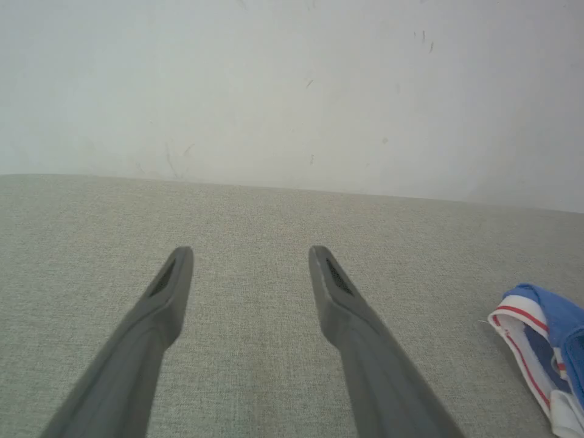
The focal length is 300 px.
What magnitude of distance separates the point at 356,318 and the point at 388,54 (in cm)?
51.8

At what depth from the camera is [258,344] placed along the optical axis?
0.667 feet

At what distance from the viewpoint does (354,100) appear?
0.52 meters

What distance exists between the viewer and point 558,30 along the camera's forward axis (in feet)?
1.59

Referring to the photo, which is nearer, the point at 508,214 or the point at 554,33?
the point at 508,214

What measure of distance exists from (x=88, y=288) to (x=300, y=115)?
424 mm

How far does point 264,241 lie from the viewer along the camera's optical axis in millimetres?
302

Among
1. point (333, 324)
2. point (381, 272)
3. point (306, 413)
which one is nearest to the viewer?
point (333, 324)

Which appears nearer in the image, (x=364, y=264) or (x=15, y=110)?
(x=364, y=264)

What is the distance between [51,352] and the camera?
175mm

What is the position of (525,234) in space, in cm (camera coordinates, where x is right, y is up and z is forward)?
(28.0, -1.9, 38.3)

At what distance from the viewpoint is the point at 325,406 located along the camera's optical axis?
0.18 m

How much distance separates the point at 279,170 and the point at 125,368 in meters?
0.54

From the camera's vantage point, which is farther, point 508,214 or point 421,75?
point 421,75

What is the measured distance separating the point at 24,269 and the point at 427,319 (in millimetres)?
330

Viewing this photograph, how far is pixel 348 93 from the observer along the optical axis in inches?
20.23

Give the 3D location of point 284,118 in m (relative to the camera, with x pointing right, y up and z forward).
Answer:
(-0.014, 0.176, 0.528)

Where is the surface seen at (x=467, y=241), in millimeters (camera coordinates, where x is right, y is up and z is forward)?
(193, -25, 351)

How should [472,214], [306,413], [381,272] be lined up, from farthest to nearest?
[472,214] → [381,272] → [306,413]

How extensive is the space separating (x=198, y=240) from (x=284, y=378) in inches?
6.07

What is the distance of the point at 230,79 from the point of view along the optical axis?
18.99 inches

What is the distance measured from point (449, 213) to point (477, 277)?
0.13m

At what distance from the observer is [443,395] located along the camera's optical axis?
0.641 ft
